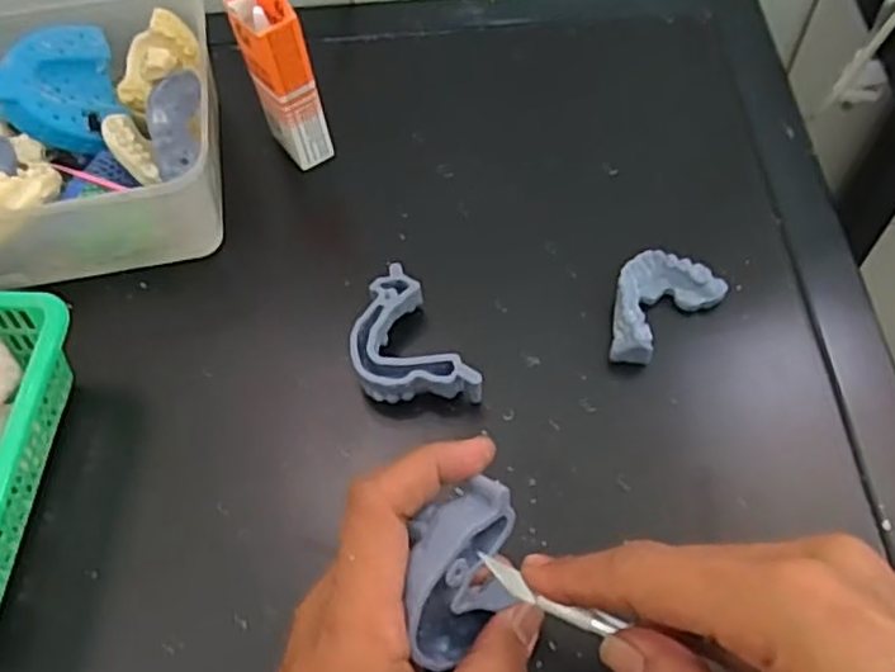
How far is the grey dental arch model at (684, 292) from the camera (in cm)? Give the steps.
Endpoints: (609, 359), (713, 272)
True span ~ 6.9 cm
Apparent span = sqrt((713 - 609)**2 + (359 - 272)**2) = 136 px
Focal length ~ 800 px
Depth = focal length * true span / apparent span = 800 * 6.9 / 136 = 40.6 cm
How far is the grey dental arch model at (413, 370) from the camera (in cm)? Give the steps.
Endpoints: (388, 264), (480, 402)
True span ~ 8.2 cm
Apparent span = sqrt((480 - 388)**2 + (402 - 264)**2) = 166 px
Depth = focal length * true span / apparent span = 800 * 8.2 / 166 = 39.5 cm
